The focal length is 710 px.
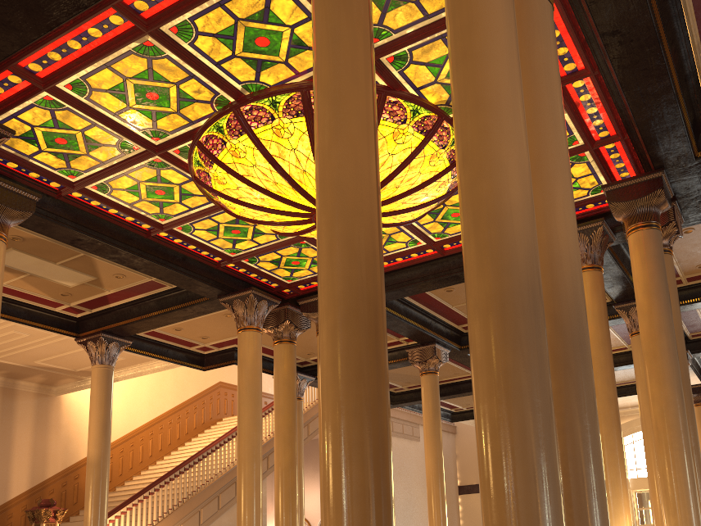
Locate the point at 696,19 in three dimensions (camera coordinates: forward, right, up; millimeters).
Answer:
(6098, 2821, 1979)

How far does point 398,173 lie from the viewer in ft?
23.8

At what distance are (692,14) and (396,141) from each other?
8.75 feet

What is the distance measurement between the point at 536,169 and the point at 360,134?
1.04 m

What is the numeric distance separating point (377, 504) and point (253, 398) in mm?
7054

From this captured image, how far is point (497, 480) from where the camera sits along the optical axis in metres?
2.83

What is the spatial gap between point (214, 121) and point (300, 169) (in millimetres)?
885

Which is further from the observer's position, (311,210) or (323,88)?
(311,210)

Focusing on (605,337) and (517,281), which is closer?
(517,281)

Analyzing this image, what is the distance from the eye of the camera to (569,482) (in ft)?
11.3

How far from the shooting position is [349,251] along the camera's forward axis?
3.67m

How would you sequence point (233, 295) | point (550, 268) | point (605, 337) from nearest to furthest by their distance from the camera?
point (550, 268), point (605, 337), point (233, 295)

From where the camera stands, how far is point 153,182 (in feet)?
26.9

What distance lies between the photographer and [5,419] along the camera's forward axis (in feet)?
51.7

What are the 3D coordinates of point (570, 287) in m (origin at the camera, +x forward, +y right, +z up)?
(3.86, 1.20, -0.13)

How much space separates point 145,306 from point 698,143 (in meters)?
8.16

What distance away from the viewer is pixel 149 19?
5961 millimetres

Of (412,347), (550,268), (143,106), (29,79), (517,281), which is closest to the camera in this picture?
(517,281)

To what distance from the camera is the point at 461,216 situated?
11.2 ft

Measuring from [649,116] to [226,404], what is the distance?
1724 cm

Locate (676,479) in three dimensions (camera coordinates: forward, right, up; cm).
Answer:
(663, 327, -212)

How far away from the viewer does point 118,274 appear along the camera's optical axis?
34.7 ft

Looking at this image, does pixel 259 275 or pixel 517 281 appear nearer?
pixel 517 281
